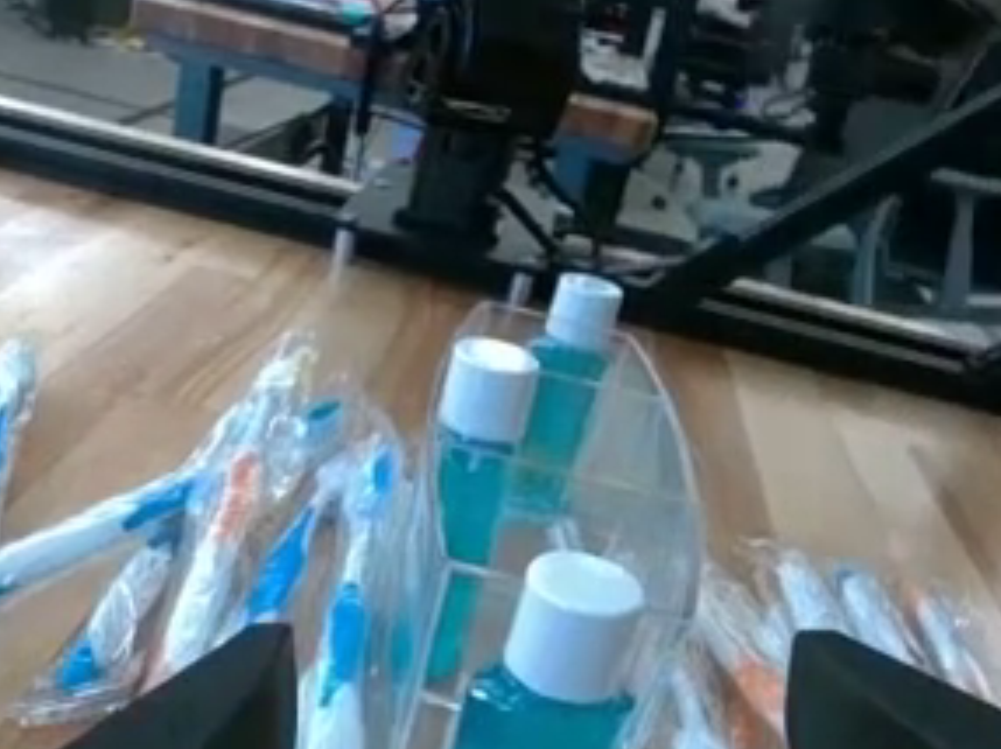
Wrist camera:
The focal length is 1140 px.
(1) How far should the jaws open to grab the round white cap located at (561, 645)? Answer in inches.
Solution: 0.9
